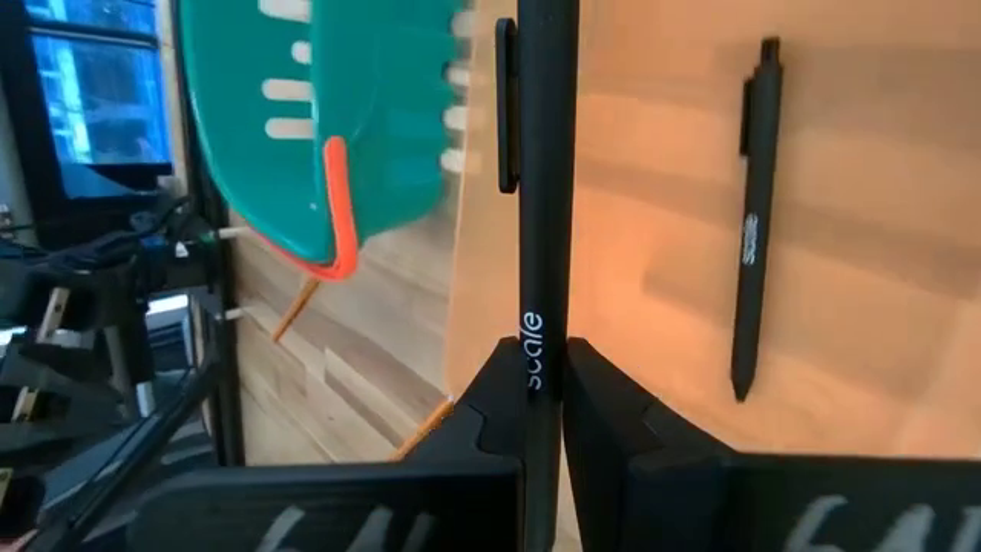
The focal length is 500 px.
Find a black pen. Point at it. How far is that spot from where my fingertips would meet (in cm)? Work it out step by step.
Where the fingertips would meet: at (548, 361), depth ≈ 10.9 cm
Black pen: at (761, 89), depth ≈ 18.6 cm
Ahead = object depth - fingertip depth = 18.6 - 10.9 = 7.7 cm
Right of the fingertips ≈ 8.8 cm
Down from the fingertips ≈ -8.9 cm
Distance = √(ahead² + right² + down²) = √(7.7² + 8.8² + (-8.9)²) = 14.7 cm
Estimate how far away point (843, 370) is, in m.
0.195
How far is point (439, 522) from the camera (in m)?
0.035
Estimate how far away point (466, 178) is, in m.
0.303
